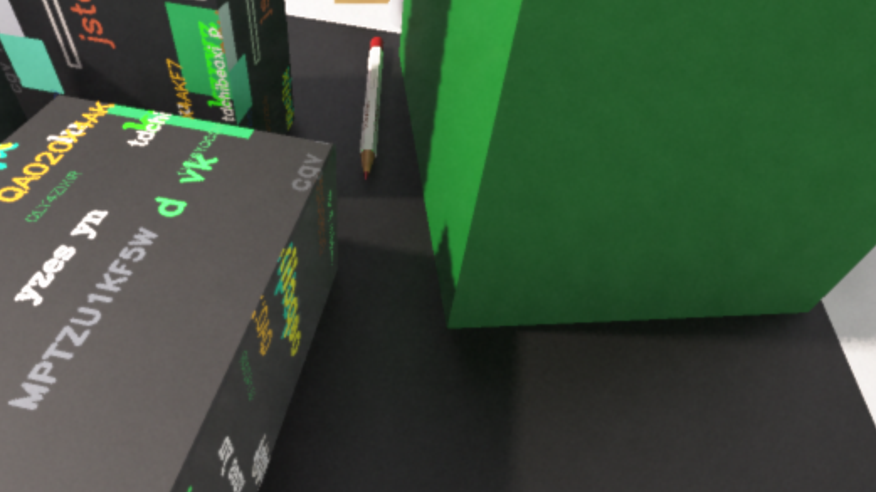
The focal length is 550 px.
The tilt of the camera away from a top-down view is 42 deg.
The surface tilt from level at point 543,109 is 90 deg.
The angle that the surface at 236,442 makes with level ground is 90 deg.
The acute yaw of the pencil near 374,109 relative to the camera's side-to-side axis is 88 deg.
